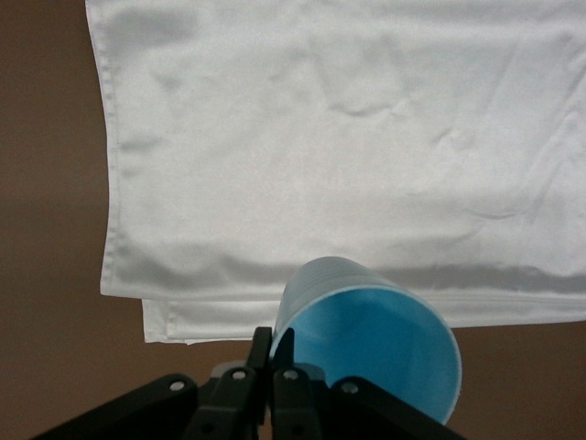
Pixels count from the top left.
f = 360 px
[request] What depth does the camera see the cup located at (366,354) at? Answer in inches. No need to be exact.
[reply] Looks like 8 in.
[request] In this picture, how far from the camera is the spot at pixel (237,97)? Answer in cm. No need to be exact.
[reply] It's about 36 cm away.
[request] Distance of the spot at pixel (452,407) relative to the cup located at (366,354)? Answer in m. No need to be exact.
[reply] approx 0.06 m
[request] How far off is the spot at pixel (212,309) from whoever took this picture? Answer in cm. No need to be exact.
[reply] Estimated at 37 cm.
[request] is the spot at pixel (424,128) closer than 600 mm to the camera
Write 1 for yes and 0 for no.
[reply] 1
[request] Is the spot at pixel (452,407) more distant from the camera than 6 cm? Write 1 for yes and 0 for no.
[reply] 1
